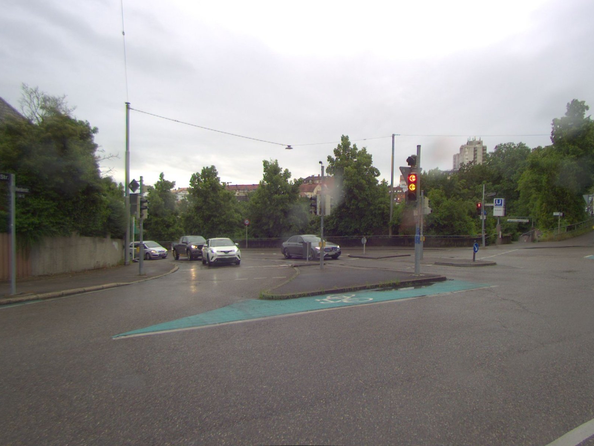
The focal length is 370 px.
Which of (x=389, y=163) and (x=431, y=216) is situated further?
(x=389, y=163)

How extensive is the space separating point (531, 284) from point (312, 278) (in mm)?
5807

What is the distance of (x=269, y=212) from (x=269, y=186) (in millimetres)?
2780

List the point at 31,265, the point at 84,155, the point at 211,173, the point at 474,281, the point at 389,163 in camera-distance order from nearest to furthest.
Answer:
the point at 474,281, the point at 31,265, the point at 84,155, the point at 389,163, the point at 211,173

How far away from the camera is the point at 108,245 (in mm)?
19061

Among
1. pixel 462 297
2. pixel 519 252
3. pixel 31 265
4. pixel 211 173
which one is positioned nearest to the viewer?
pixel 462 297

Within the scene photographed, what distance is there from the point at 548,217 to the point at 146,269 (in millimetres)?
30764

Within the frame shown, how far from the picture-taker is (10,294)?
357 inches

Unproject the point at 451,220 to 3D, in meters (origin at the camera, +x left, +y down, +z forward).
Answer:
(-12.50, -0.18, 29.33)

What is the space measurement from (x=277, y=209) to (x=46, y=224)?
85.3 ft

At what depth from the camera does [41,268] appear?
14029mm

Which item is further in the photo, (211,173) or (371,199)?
(211,173)

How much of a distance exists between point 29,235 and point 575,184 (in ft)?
134

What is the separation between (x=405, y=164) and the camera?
1168 cm

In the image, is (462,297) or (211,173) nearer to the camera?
(462,297)

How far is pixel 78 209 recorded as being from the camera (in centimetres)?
1566

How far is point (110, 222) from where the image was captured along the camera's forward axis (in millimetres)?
18647

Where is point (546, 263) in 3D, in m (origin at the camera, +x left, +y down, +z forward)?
(-9.69, 1.52, 14.03)

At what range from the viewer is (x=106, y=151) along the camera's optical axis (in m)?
17.4

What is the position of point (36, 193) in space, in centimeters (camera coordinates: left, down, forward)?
(942, -103, 1344)

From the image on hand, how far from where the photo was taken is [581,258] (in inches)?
603

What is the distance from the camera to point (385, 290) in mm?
8885

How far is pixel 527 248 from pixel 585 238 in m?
8.14
